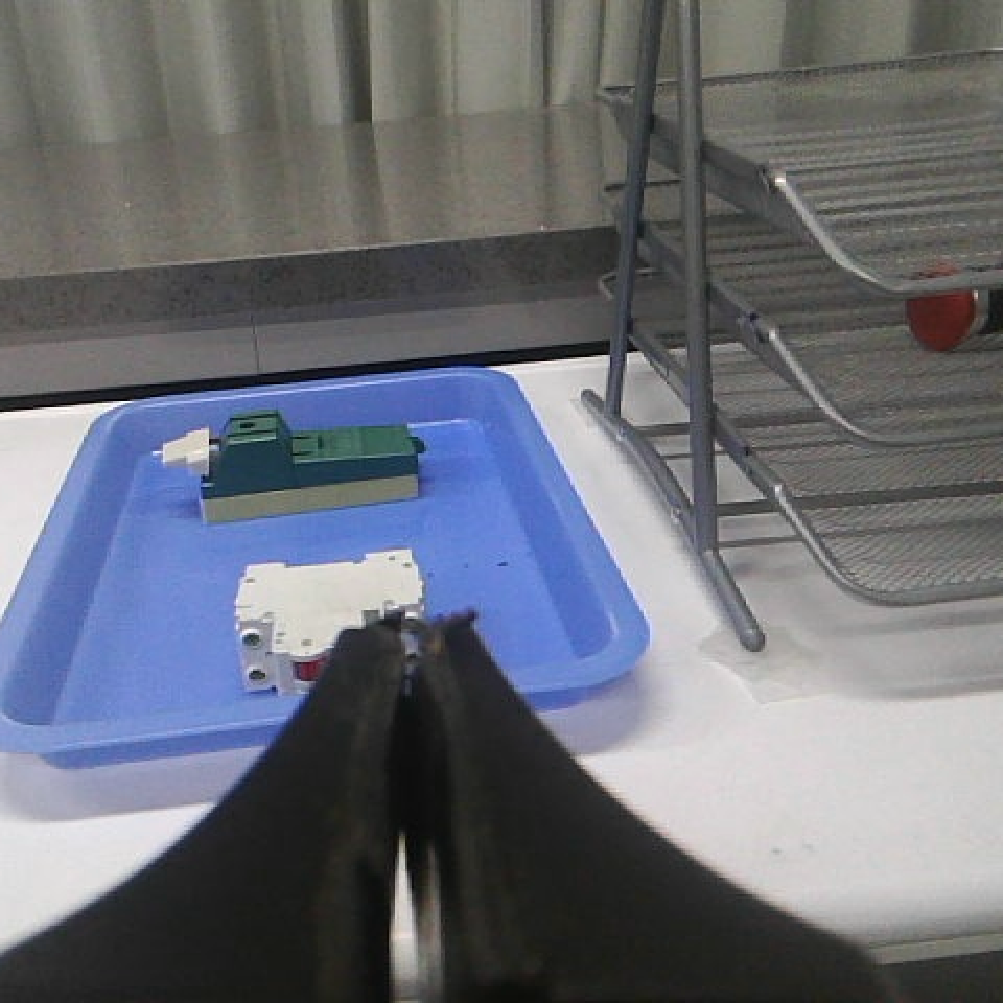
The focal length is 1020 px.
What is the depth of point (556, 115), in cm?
113.3
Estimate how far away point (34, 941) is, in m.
0.060
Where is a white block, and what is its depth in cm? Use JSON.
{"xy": [322, 613], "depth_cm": 41.3}
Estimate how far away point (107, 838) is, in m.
0.366
